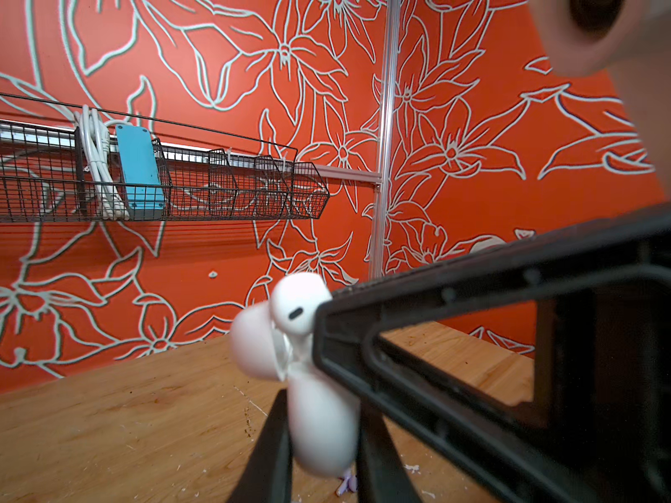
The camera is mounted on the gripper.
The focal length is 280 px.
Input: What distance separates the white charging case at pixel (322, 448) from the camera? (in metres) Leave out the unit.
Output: 0.072
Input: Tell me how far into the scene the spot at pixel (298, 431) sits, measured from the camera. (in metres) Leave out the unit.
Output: 0.073
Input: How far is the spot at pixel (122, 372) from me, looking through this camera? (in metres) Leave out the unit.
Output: 0.506
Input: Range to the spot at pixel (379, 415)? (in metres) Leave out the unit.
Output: 0.081
